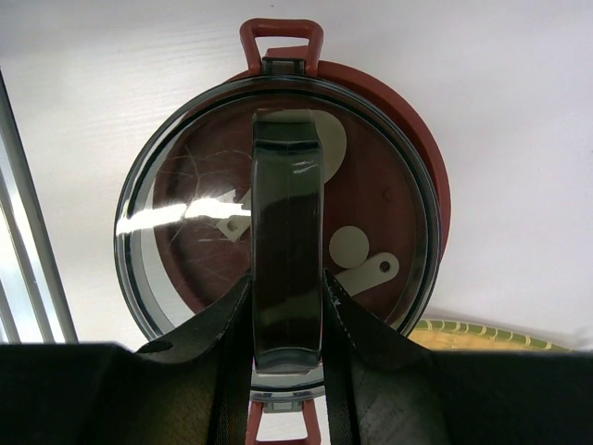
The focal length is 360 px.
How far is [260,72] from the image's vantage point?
0.517 ft

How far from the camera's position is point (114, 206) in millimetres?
330

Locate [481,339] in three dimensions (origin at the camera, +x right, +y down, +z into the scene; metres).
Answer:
(0.187, 0.116, 0.365)

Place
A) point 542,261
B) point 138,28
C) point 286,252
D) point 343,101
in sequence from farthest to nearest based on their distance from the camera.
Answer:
1. point 542,261
2. point 138,28
3. point 343,101
4. point 286,252

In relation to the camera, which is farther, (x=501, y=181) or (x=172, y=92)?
(x=501, y=181)

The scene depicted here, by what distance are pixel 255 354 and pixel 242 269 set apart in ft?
0.193

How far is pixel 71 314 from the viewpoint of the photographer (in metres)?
0.340

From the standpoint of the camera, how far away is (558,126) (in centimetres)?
35.0

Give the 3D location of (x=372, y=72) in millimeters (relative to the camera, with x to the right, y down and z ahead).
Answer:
(69, -140, 330)

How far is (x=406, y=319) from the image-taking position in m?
0.173

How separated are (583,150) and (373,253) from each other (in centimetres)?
31.7

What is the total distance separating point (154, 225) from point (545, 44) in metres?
0.386

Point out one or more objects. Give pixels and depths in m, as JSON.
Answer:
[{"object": "flat red lid", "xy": [388, 185], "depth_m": 0.173}]

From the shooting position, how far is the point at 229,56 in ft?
1.048

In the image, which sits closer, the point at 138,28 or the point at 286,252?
the point at 286,252

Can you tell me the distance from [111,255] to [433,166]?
0.293 metres

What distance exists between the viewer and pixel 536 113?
1.137ft

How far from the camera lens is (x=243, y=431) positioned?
0.093 meters
